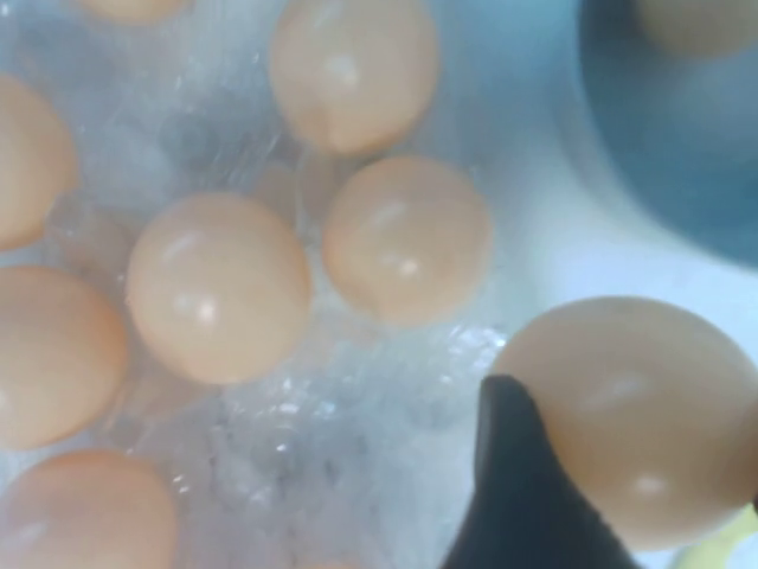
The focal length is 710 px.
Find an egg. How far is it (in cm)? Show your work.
Location: (353, 64)
Edge pixels: (270, 77), (437, 77)
Apparent size = 437 − 270 = 167 px
True size ≈ 4.4 cm
Distance = focal length × true size / apparent size = 710 × 4.4 / 167 = 18.7 cm
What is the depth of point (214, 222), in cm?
16.5
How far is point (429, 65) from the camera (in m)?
0.184
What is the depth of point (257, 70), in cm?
20.5
